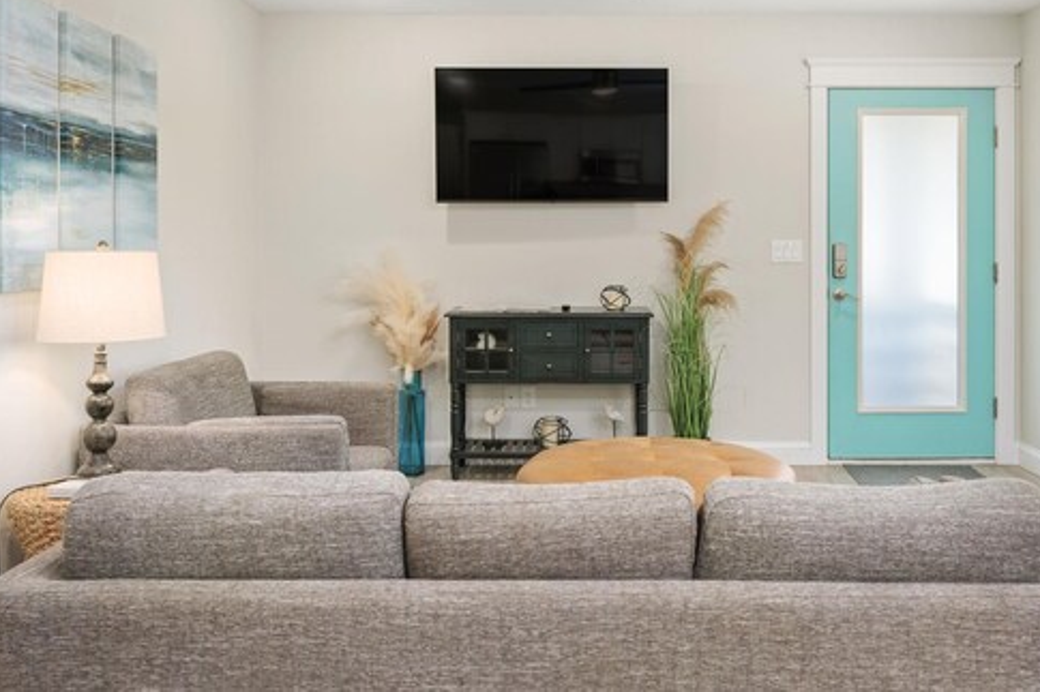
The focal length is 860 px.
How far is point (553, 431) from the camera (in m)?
4.629
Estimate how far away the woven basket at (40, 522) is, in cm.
243.0
